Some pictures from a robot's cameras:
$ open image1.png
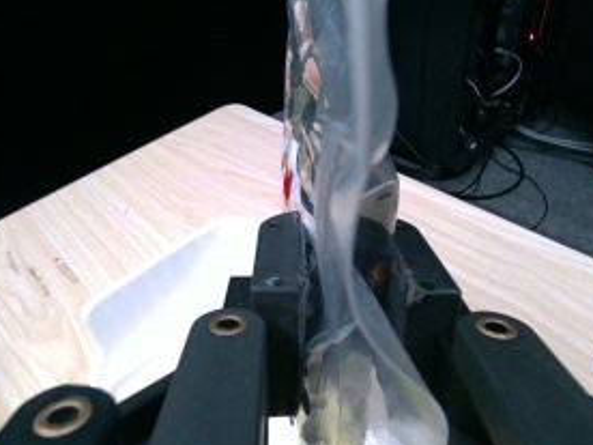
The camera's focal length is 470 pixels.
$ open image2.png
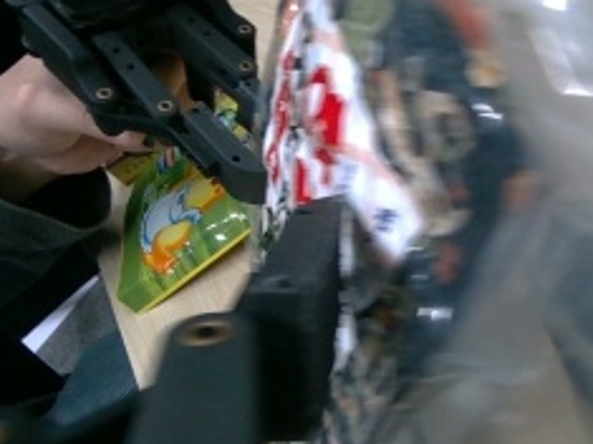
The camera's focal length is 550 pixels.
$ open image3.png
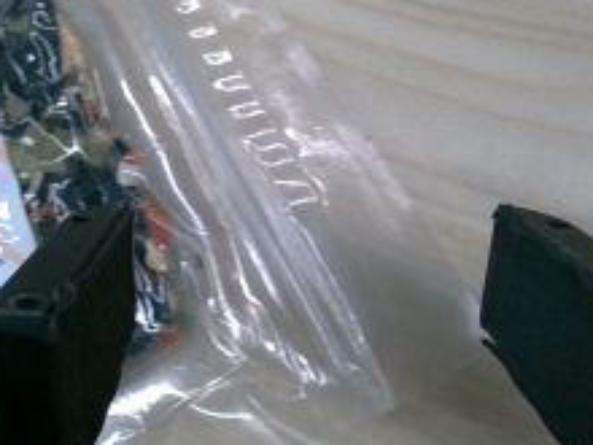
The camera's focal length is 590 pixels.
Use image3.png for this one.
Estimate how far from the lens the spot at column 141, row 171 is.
~0.146 metres
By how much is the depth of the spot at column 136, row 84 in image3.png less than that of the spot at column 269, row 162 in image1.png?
0.380 metres
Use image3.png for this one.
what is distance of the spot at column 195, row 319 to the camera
~0.139 metres
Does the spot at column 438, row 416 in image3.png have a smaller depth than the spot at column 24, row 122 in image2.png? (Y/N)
Y
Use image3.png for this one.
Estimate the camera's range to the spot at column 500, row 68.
~0.139 metres
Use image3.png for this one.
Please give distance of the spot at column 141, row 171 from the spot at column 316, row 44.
~0.055 metres
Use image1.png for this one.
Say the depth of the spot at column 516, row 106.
~1.563 metres
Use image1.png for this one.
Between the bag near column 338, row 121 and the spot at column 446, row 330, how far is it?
~0.039 metres
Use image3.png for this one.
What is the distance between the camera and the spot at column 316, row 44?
~0.150 metres
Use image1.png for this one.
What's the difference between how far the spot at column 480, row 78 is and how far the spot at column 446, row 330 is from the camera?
~1.353 metres
